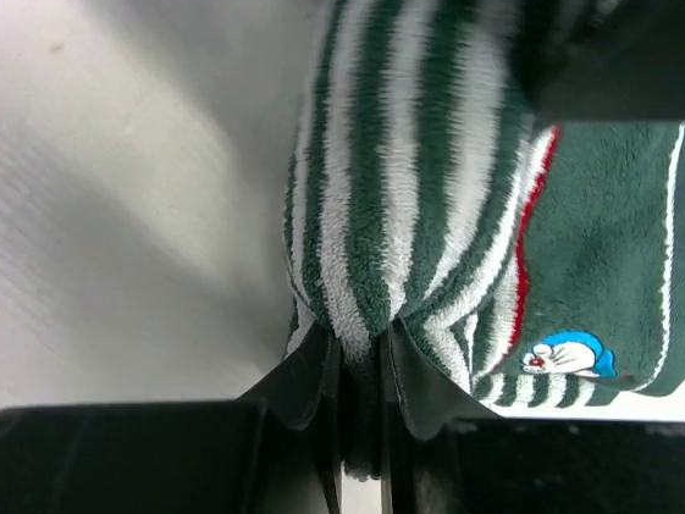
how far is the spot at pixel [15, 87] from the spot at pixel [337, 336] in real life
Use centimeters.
around 12 centimeters
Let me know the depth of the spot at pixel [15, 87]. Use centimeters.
around 14 centimeters
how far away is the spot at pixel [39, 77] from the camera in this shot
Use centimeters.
around 14 centimeters
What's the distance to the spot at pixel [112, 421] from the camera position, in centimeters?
around 3 centimeters
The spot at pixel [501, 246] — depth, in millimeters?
around 134 millimeters
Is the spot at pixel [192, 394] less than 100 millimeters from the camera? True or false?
false
